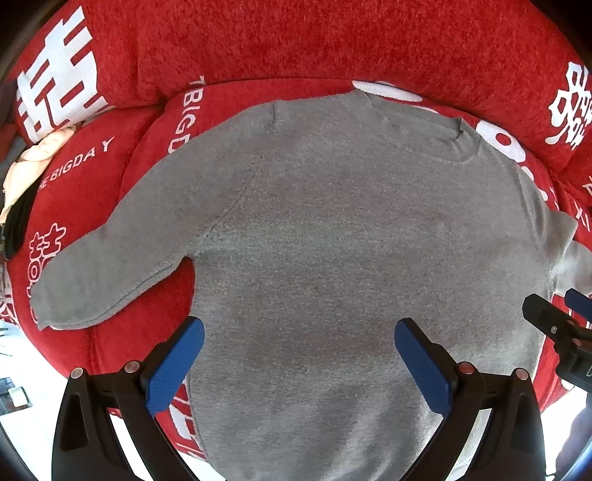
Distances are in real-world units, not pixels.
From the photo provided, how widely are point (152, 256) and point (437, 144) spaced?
1.070 feet

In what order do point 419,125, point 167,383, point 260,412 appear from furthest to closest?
point 419,125 > point 260,412 > point 167,383

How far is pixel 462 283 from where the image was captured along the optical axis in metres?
0.168

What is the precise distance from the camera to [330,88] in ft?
0.738

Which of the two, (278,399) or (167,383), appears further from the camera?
(278,399)

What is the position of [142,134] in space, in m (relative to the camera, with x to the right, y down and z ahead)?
(-0.244, -0.188, 0.266)

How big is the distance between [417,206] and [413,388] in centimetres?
16.1

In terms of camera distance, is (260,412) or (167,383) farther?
(260,412)

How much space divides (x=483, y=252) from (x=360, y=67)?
24.3 centimetres

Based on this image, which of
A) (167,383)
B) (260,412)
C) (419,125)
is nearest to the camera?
(167,383)

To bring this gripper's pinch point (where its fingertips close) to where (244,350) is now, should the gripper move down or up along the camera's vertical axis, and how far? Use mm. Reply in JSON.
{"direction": "down", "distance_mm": 43}

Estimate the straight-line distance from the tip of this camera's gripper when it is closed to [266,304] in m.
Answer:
0.050

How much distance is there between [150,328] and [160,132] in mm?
255

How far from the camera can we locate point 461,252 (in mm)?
174

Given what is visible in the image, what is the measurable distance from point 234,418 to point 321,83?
369mm

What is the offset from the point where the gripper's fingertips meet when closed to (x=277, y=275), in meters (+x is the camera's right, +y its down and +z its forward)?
(-0.015, -0.017, 0.048)

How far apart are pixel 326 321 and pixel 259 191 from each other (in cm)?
12.0

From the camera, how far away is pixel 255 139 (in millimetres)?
203

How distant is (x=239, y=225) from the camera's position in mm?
182

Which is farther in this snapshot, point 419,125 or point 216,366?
point 419,125

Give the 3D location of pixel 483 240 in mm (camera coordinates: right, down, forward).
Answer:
(190, -13, 175)

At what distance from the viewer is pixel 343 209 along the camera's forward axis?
0.186 m

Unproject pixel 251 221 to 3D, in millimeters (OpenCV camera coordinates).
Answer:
(-36, -25, 183)

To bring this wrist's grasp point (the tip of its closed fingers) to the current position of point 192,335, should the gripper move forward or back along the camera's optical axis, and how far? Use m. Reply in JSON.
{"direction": "back", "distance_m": 0.034}

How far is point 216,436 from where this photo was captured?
0.498 feet

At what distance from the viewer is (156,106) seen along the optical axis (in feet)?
0.903

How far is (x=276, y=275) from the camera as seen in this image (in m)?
0.179
